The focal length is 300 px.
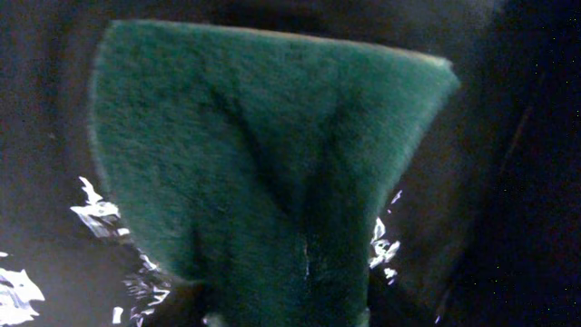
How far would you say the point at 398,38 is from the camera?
9.0 cm

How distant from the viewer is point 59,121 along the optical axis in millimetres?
85

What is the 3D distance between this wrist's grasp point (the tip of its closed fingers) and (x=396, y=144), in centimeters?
5.3

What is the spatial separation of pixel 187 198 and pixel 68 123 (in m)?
0.040

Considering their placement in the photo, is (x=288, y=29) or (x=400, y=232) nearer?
(x=288, y=29)

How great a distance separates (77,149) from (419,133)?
0.107 metres

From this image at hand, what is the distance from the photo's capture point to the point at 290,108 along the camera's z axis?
0.287 feet

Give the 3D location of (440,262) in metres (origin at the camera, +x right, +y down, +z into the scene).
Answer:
(0.056, 0.037, 0.110)

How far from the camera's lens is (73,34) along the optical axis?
7.9 cm

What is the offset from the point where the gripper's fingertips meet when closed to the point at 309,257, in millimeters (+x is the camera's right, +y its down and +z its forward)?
(7, -4, -1)

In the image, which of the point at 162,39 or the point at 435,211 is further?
the point at 435,211

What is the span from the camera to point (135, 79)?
0.083 m

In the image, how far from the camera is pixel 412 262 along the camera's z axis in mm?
109

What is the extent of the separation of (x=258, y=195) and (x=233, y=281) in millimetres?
28

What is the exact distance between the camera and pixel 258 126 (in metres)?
0.089

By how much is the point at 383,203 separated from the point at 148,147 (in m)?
0.077

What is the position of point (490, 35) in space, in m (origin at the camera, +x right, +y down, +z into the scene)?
(0.063, -0.040, 0.092)

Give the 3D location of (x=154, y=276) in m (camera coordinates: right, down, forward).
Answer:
(-0.046, 0.038, 0.098)

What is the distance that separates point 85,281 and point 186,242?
3.8 cm

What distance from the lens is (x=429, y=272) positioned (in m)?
0.110

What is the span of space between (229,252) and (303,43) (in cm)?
6.7

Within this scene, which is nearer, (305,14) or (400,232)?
(305,14)

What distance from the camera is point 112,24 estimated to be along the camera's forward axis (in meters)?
0.079

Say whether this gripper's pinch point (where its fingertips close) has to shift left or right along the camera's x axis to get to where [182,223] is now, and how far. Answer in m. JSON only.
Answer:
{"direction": "left", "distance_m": 0.033}
